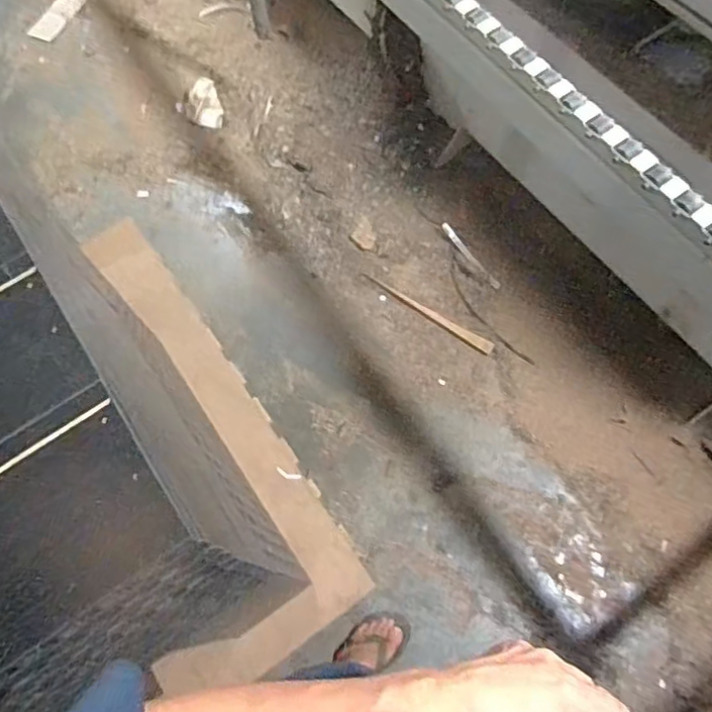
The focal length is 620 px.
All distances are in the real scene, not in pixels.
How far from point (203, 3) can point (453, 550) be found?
2.057 metres

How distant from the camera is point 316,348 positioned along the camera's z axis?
1.715 metres

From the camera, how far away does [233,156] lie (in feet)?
6.421

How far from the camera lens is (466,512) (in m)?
1.523

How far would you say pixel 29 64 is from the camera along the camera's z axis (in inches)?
84.71

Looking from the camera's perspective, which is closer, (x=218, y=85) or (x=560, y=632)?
(x=560, y=632)

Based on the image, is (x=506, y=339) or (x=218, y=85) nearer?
(x=506, y=339)

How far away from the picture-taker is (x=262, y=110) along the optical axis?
79.52 inches

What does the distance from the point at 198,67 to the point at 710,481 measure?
2.027 meters

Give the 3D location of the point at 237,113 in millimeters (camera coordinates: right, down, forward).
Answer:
(-391, -804, 2034)

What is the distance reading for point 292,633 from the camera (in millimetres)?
1292

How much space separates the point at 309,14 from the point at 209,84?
39.7 cm

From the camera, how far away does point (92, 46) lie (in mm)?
2210

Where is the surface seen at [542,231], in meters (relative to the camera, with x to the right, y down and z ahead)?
(0.518, -0.344, 1.704)

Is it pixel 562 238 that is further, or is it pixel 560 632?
pixel 562 238

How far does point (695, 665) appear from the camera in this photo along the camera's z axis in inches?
55.72

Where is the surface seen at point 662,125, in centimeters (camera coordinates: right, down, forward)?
(61.1, -46.0, 122.1)

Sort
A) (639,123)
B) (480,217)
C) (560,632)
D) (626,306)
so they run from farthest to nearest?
(480,217), (626,306), (560,632), (639,123)

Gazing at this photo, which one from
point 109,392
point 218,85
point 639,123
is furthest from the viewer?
point 218,85

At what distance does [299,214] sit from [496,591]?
116.0cm

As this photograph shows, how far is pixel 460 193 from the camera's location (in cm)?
182.1

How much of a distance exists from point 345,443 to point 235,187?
89.5cm

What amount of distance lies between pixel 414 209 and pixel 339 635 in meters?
1.172
